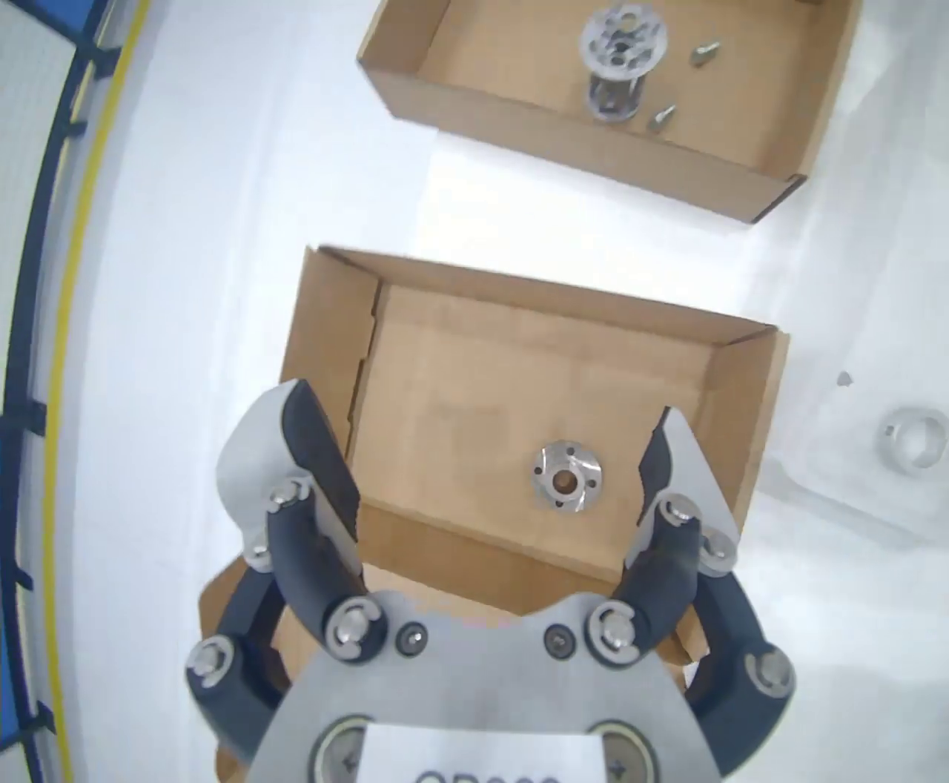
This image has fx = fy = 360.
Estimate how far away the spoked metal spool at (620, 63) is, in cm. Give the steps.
Real span ≈ 4.8 cm
Edges: (583, 63), (658, 63)
Span in pixels = 658 − 583 = 75 px
Distance from the camera = focal length × real span / span in pixels = 360 × 4.8 / 75 = 23.0 cm
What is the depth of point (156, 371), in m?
1.016
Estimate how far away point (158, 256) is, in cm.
101.7
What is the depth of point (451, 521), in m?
0.299
